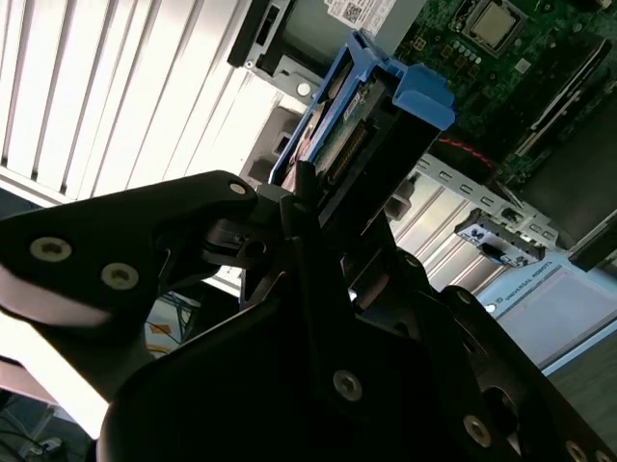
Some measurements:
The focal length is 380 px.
- distance the disk @ 352,130 to the surface at 93,118: 45.2 cm
- farther one between the surface at 359,422 and the disk @ 352,130: the disk @ 352,130
- which nearer the surface at 42,226 vs the surface at 93,118: the surface at 42,226
- real distance the surface at 537,198 to the surface at 359,422: 46.0 cm
